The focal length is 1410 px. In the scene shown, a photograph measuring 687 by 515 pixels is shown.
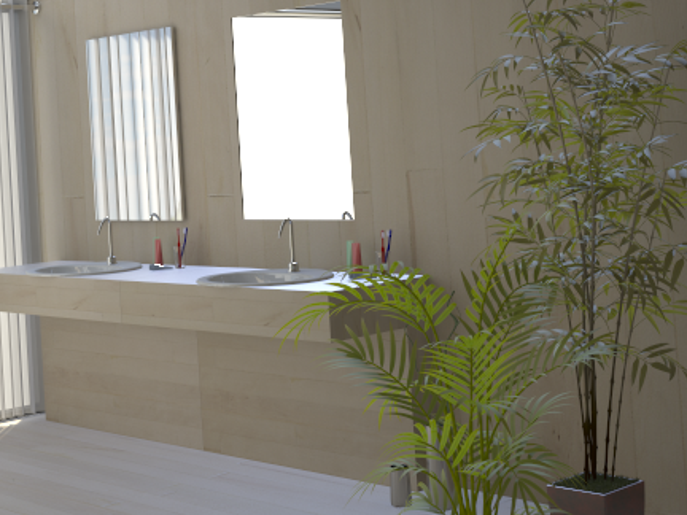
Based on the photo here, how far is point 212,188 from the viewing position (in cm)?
614

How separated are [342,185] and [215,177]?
763 mm

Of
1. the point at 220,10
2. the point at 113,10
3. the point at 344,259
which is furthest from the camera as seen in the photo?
the point at 113,10

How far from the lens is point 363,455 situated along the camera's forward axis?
18.0 ft

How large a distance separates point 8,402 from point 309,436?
6.40 ft

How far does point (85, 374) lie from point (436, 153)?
7.71 ft

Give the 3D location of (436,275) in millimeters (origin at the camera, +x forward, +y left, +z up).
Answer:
(5301, -341, -63)

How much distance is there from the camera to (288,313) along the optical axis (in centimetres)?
510

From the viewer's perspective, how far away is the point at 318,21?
18.3ft

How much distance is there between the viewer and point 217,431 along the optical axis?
6.07 m

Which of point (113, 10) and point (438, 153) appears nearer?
point (438, 153)

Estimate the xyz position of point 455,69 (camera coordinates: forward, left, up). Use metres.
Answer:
(5.13, -0.41, 0.69)

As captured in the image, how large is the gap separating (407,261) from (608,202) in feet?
3.02

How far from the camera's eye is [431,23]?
204 inches

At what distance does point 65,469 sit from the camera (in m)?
5.90

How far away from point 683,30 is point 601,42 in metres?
0.30

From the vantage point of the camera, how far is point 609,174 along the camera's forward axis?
13.0 feet

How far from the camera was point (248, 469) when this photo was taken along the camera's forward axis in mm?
5766

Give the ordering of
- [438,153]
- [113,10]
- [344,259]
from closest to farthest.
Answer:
[438,153] → [344,259] → [113,10]

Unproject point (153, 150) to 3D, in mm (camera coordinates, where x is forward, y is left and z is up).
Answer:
(6364, 865, 487)

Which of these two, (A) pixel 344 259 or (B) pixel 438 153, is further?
(A) pixel 344 259

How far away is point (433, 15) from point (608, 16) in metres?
0.75

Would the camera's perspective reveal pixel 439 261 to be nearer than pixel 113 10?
Yes
